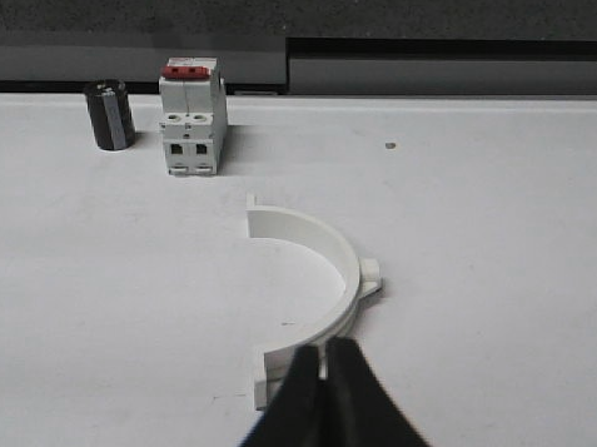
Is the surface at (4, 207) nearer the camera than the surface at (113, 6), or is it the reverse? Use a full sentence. Weighing the surface at (4, 207) against the surface at (113, 6) for camera distance, the nearer is the surface at (4, 207).
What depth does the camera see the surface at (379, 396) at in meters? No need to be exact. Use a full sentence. The distance between the lens and the surface at (379, 396) is 0.09 m.
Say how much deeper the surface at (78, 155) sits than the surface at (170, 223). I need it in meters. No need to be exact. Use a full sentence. Along the viewing axis, the surface at (78, 155) lies beyond the surface at (170, 223) by 0.07 m.
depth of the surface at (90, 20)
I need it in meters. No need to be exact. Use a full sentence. The distance from the camera to the surface at (90, 20) is 0.51 m.
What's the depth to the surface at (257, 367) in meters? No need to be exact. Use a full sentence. In this image, the depth of the surface at (257, 367) is roughly 0.28 m.
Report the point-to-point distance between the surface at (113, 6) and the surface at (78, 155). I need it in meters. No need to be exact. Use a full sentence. The 3D distance between the surface at (113, 6) and the surface at (78, 155) comes to 0.13 m.
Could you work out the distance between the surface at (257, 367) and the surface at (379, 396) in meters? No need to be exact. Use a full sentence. The distance from the surface at (257, 367) to the surface at (379, 396) is 0.20 m.
